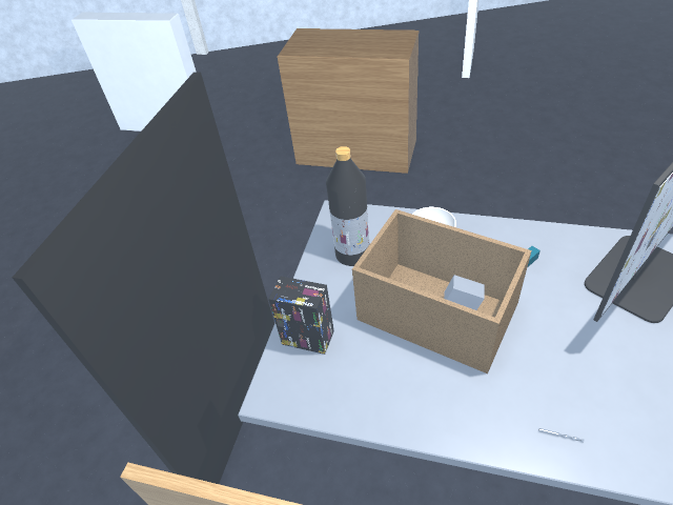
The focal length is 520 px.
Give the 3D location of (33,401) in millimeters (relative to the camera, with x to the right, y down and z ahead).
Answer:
(-1144, 561, 1952)

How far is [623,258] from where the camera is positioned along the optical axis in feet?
2.807

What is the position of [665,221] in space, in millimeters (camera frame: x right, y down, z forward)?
(623, -59, 981)

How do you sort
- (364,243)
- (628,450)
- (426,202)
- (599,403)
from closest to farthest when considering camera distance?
(628,450) → (599,403) → (364,243) → (426,202)

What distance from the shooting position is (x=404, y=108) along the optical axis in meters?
2.434

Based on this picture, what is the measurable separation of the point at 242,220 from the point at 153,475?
3.311ft

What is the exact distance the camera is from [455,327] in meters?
0.993

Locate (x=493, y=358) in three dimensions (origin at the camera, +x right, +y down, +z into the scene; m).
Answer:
(0.319, 0.214, 1.049)

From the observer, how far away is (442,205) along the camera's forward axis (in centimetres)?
250.7

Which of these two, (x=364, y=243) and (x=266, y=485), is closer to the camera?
(x=364, y=243)

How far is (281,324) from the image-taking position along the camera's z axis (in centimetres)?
107.4

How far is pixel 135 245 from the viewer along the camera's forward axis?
109.9 centimetres

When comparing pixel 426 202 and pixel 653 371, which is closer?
pixel 653 371

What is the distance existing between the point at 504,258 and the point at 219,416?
1026 millimetres

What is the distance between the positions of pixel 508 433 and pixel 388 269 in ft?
1.437

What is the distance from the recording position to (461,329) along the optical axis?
3.243 ft

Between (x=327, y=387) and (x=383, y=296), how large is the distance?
0.218 metres

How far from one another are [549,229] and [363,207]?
1.633 feet

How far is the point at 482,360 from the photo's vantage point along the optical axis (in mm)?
1019

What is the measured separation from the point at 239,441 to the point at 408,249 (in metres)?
0.995

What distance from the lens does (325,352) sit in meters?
1.106

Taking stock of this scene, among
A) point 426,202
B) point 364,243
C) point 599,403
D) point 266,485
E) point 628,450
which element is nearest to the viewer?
point 628,450
